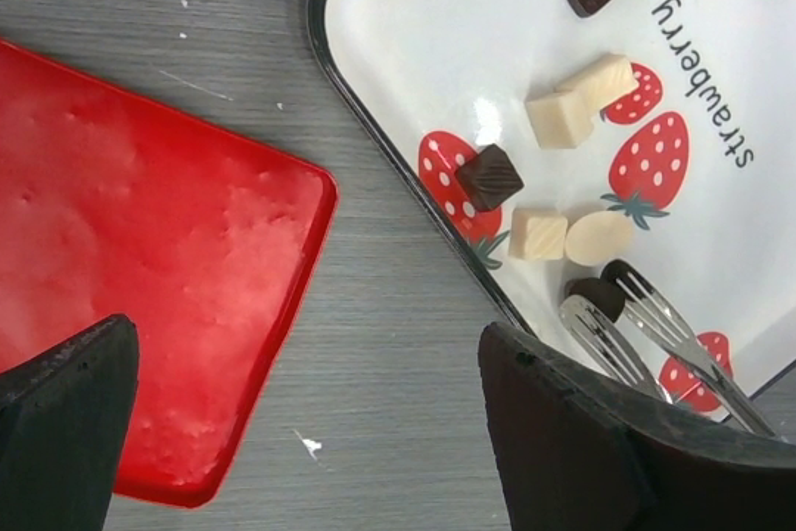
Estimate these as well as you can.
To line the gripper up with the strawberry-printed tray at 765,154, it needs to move 10.2 inches right.
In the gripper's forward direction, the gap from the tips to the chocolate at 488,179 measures 6.0 inches.
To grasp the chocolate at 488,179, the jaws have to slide right.
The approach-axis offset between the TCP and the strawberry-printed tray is 7.6 inches.
